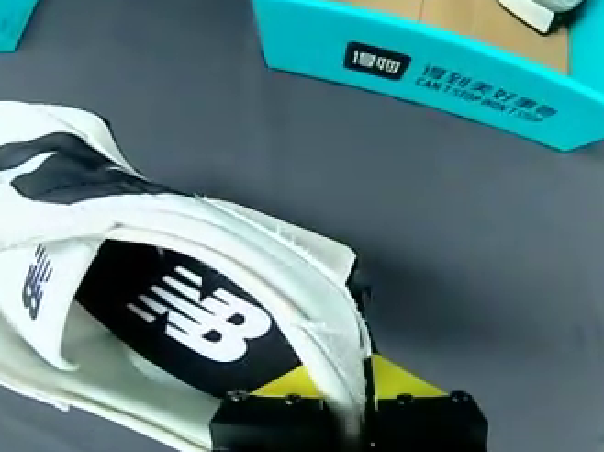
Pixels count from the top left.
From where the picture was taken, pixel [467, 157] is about 38.4 cm away.
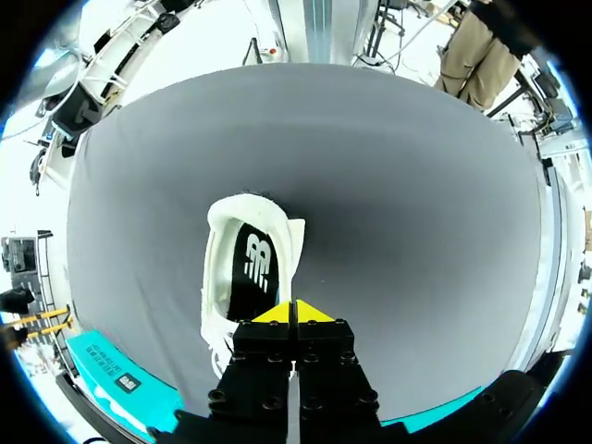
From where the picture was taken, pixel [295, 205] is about 24.2 cm away.
